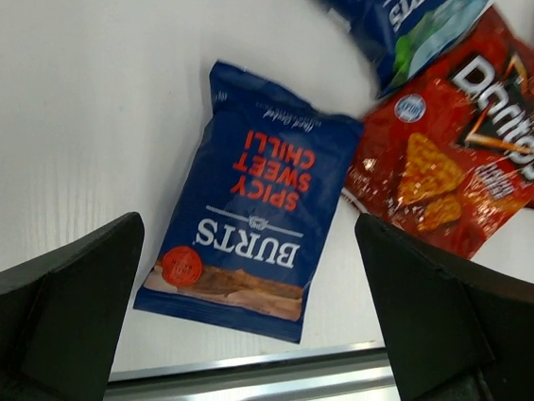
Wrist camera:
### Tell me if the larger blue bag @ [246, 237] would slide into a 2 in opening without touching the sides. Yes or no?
No

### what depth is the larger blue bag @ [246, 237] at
26.7 cm

